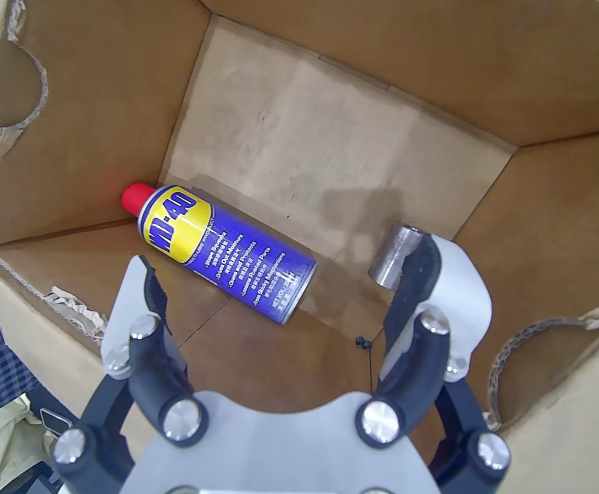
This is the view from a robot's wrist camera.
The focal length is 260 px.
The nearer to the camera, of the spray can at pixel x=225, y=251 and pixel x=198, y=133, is the spray can at pixel x=225, y=251.
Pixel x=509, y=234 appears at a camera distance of 15.7 centimeters.
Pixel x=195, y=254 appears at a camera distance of 21.5 centimeters.
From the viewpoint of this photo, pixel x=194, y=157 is 26.2 centimeters away.
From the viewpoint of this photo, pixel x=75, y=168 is 18.7 centimeters away.
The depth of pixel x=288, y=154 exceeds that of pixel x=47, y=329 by 9.3 centimeters.
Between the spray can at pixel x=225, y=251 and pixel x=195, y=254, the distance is 2.7 centimeters.
